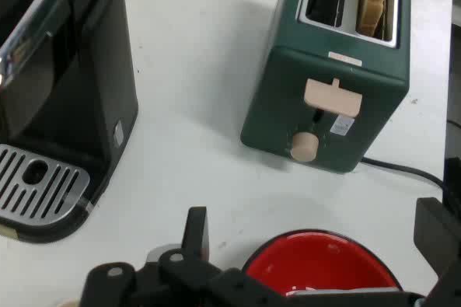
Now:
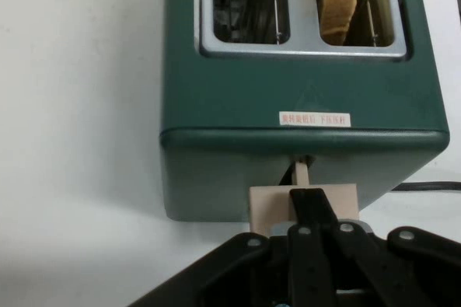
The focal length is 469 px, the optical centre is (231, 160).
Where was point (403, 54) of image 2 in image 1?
[394, 45]
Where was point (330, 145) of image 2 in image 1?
[350, 73]
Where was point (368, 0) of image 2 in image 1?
[383, 27]
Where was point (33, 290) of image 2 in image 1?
[153, 156]
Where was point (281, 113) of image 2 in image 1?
[329, 51]
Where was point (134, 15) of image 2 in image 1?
[243, 35]
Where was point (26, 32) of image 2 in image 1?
[178, 27]
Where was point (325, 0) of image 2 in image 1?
[361, 16]
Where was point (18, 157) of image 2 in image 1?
[159, 88]
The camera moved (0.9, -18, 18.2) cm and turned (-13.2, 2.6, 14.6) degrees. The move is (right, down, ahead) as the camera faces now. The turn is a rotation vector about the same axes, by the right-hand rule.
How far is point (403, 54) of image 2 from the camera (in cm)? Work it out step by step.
Same point in image 1: (394, 45)
Lens distortion: small
With the camera's turn undone = (394, 45) rotated by (13.2, -2.6, -14.6) degrees = (334, -115)
Disparity in y = -115 - 54 = -169 px
Pixels from centre = -115 - 160 = -275 px
Depth = (focal length · move down - pixels from centre · move ahead) / disparity = (469 · (-18) - (-275) · 18.2) / (-169) = (-8442 - (-5005)) / (-169) = -3437 / (-169) = 20.3 cm
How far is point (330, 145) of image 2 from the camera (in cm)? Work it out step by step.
Same point in image 1: (350, 73)
Lens distortion: small
With the camera's turn undone = (350, 73) rotated by (13.2, -2.6, -14.6) degrees = (294, -71)
Disparity in y = -71 - 145 = -216 px
Pixels from centre = -71 - 160 = -231 px
Depth = (focal length · move down - pixels from centre · move ahead) / disparity = (469 · (-18) - (-231) · 18.2) / (-216) = (-8442 - (-4204.2)) / (-216) = -4237.8 / (-216) = 19.6 cm
